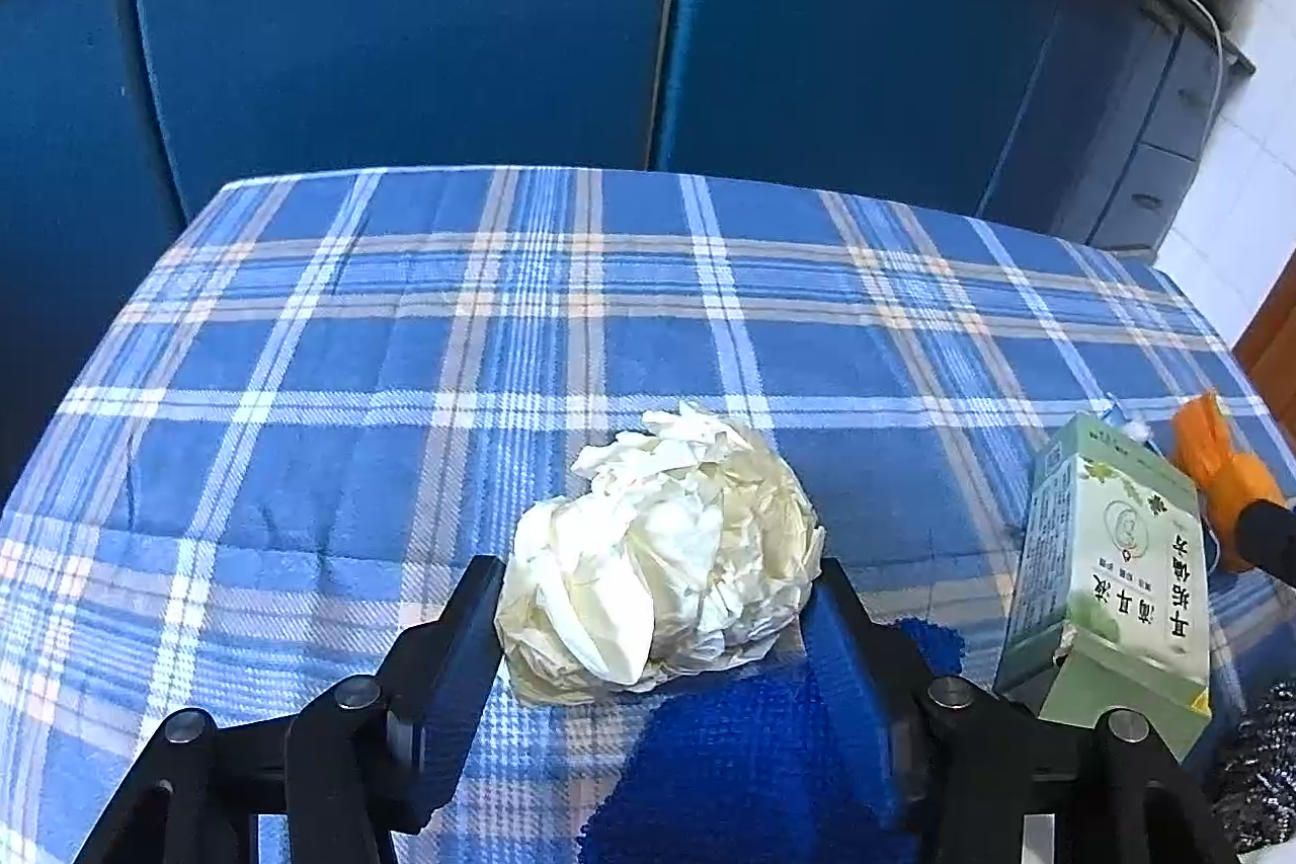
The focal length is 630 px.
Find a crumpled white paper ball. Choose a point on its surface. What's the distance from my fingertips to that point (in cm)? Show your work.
Where the fingertips would meet: pixel (660, 570), depth ≈ 13.1 cm
Crumpled white paper ball: pixel (664, 550), depth ≈ 9.4 cm
Ahead = object depth - fingertip depth = 9.4 - 13.1 = -3.7 cm
Right of the fingertips ≈ 0.1 cm
Down from the fingertips ≈ -1.3 cm
Straight-line distance = √(ahead² + right² + down²) = √((-3.7)² + 0.1² + (-1.3)²) = 3.9 cm
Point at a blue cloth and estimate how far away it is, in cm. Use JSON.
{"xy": [757, 819], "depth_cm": 8.4}
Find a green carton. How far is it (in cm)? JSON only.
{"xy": [1116, 577], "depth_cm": 12.1}
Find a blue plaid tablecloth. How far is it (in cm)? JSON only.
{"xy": [472, 322], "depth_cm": 19.4}
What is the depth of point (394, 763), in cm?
6.6
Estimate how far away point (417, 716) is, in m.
0.070
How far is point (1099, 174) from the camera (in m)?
0.751
